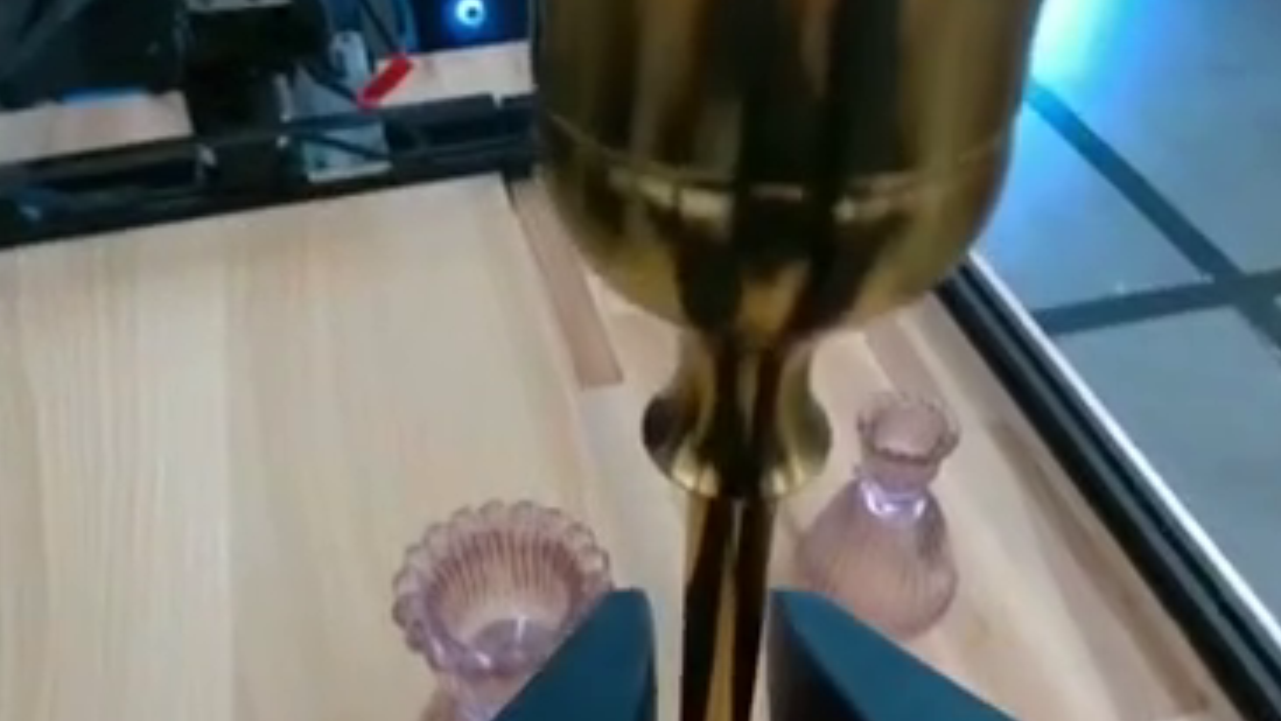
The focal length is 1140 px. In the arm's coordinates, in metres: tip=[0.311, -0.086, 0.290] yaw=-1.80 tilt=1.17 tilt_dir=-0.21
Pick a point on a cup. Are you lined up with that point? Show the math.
Cup: pixel (789, 47)
Where the gripper would land if it went straight down: below the image
Gap right in the image ≈ 0.003 m
Gap up in the image ≈ -0.007 m (measured in the arm's xy plane; from this camera angle, the point appears above the landing spot)
Image right, in the arm's axes = (cos(yaw), sin(yaw)) = (cos(-1.80), sin(-1.80)) = (-0.227, -0.974)
Image up, in the arm's axes = (-sin(yaw), cos(yaw)) = (0.974, -0.227)
Move = gap right * image right + gap up * image up = 0.003 * (-0.227, -0.974) + (-0.007) * (0.974, -0.227) = (-0.007, -0.001) m
Target = tip + move = (0.311, -0.086) + (-0.007, -0.001) = (0.304, -0.087) m
Distance to move = sqrt((-0.007)^2 + (-0.001)^2) = 0.007 m
Lined up (within 0.02 m)? 0.007 < 0.02, so yes
